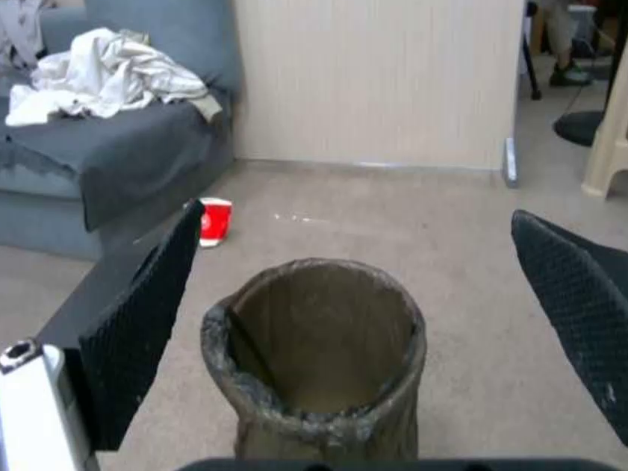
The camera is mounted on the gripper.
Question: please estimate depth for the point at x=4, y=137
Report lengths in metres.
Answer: around 1.115 metres

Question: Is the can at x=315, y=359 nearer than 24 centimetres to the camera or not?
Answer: nope

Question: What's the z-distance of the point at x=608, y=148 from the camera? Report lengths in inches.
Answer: around 45.0 inches

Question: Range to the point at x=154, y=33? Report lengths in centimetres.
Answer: around 146.2 centimetres

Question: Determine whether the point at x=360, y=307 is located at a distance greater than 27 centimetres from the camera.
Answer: yep

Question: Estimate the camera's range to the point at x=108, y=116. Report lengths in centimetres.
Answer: around 127.5 centimetres

